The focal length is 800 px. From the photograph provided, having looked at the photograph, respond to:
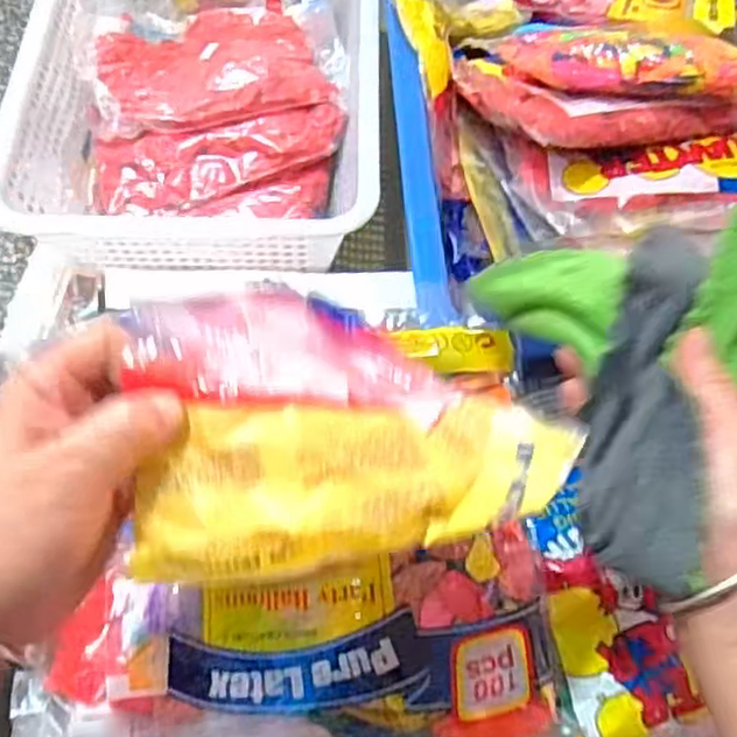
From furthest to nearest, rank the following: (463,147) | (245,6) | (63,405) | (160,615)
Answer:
(245,6), (463,147), (160,615), (63,405)

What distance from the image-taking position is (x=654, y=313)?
1.286 feet

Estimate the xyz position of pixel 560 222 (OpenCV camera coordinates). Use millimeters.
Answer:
(126, -97, 534)

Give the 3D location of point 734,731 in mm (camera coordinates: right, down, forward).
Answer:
(146, 146, 326)

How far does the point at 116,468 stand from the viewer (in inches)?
10.79

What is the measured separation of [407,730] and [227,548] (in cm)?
16.9

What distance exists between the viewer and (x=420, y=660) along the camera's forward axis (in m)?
0.396

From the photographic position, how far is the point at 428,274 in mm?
520

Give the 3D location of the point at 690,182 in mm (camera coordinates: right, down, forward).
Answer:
(214, -124, 542)

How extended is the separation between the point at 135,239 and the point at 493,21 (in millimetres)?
344

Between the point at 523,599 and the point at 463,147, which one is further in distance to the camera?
the point at 463,147

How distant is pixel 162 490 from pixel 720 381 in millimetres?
249

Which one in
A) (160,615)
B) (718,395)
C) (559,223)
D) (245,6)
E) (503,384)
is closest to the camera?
(718,395)

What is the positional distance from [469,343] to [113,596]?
0.248m

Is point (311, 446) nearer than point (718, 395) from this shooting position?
Yes

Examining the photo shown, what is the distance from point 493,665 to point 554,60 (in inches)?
14.71

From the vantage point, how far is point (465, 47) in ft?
2.116

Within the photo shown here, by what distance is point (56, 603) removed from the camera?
11.02 inches

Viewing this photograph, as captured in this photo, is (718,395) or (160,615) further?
(160,615)

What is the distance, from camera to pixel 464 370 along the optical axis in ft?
1.577

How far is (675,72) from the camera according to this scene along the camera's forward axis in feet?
1.745

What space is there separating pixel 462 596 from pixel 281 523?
0.166m

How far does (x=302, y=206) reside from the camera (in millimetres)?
669
